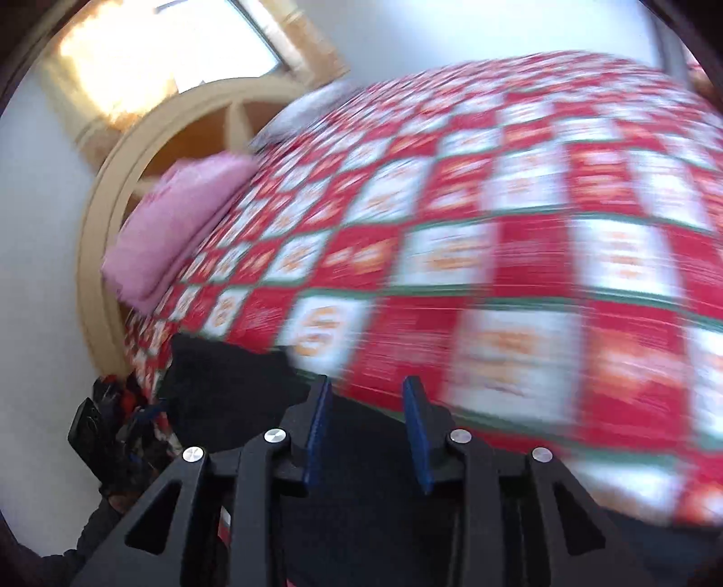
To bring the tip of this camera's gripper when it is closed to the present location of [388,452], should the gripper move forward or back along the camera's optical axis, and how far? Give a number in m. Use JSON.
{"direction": "forward", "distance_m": 0.022}

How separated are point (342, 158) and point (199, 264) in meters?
0.39

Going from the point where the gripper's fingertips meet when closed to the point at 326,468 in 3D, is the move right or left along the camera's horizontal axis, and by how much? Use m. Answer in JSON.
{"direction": "left", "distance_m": 0.026}

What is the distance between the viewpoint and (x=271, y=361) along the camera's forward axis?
233mm

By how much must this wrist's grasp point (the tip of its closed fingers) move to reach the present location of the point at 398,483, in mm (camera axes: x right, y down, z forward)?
(18, 63, 8)

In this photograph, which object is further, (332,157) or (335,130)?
(335,130)

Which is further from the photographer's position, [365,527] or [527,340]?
[527,340]

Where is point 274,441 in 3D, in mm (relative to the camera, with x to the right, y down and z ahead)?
(-27, 39, 74)

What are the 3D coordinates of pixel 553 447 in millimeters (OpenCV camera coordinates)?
(104, 75, 114)

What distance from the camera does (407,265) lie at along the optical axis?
0.820 feet

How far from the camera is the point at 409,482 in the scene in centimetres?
13.6

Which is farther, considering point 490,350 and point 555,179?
point 555,179

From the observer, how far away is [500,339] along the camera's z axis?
0.17 meters

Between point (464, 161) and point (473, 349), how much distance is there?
0.27 m

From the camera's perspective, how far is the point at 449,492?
2.47 inches

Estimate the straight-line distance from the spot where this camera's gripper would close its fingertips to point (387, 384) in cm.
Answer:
6.7

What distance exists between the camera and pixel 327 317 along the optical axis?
253 mm

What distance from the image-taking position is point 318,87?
4.198ft

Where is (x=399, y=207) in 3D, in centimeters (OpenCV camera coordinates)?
(4.1, -12.1, 30.8)

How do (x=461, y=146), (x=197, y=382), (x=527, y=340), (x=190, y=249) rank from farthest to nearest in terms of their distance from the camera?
(x=190, y=249) > (x=461, y=146) > (x=197, y=382) > (x=527, y=340)

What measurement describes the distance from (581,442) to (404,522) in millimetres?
108

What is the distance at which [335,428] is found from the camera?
6.75 inches

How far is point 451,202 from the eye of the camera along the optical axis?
0.903ft

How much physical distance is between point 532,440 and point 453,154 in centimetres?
36.4

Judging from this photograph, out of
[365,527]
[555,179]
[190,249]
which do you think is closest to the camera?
[365,527]

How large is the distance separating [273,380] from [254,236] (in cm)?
33.5

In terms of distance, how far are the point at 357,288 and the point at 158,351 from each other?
1.528ft
